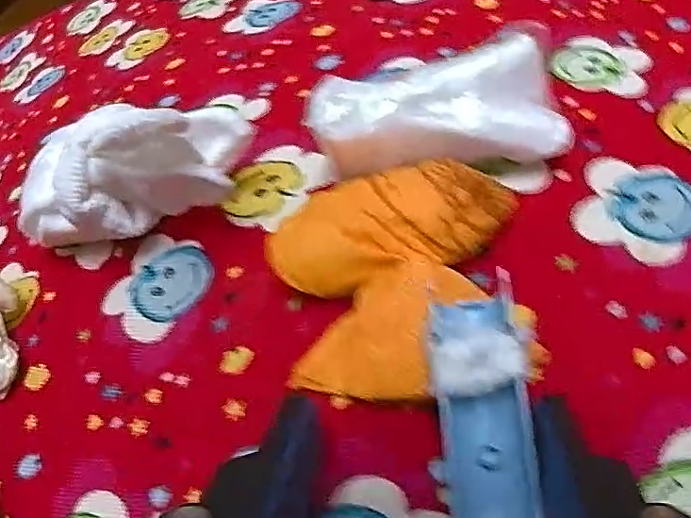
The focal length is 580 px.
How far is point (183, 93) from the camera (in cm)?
22.9
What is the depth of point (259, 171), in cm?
19.0
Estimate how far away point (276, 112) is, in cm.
20.9
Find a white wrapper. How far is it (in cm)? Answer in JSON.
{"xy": [444, 113], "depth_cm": 15.5}
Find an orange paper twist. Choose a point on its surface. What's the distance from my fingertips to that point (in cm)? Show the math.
Where the fingertips would meet: pixel (435, 418), depth ≈ 12.9 cm
Orange paper twist: pixel (387, 245), depth ≈ 13.8 cm
Ahead = object depth − fingertip depth = 13.8 − 12.9 = 0.9 cm
Right of the fingertips ≈ -1.1 cm
Down from the fingertips ≈ -3.9 cm
Straight-line distance = √(ahead² + right² + down²) = √(0.9² + (-1.1)² + (-3.9)²) = 4.2 cm
